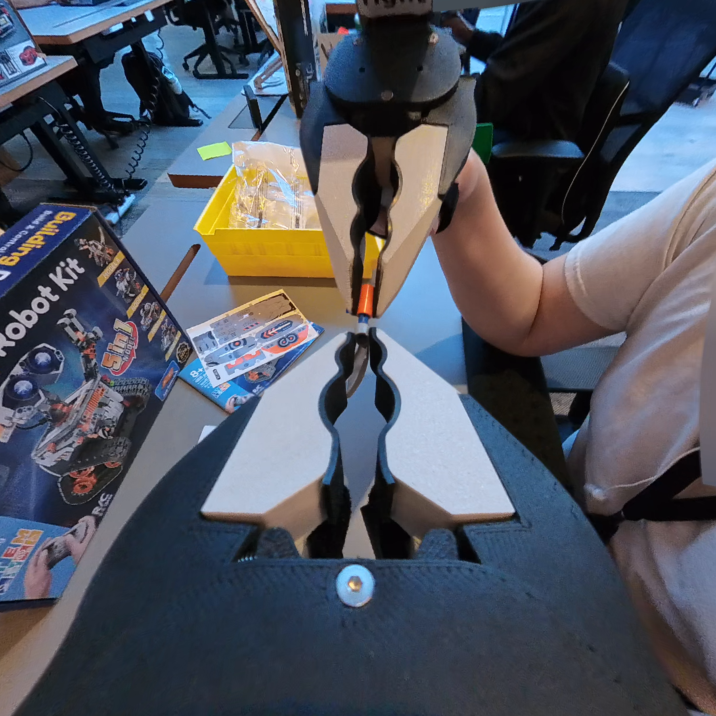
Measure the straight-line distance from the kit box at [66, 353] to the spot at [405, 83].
approximately 0.348 metres
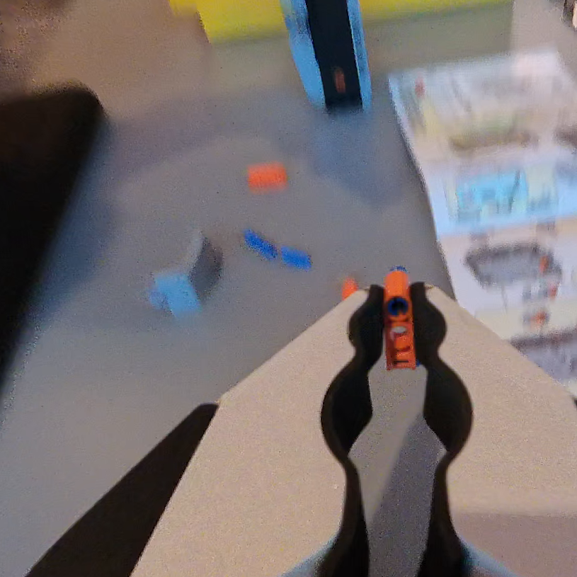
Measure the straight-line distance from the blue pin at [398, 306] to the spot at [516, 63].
approximately 0.347 metres
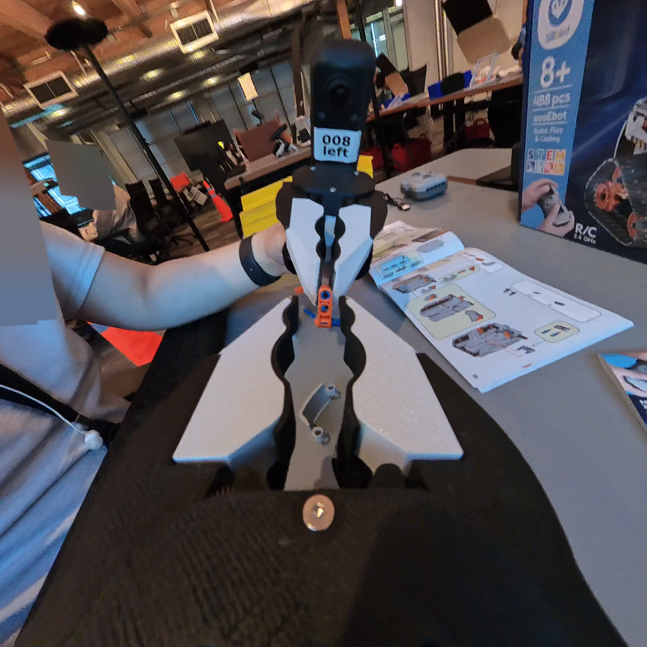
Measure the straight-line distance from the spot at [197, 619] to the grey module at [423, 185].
approximately 0.603 metres
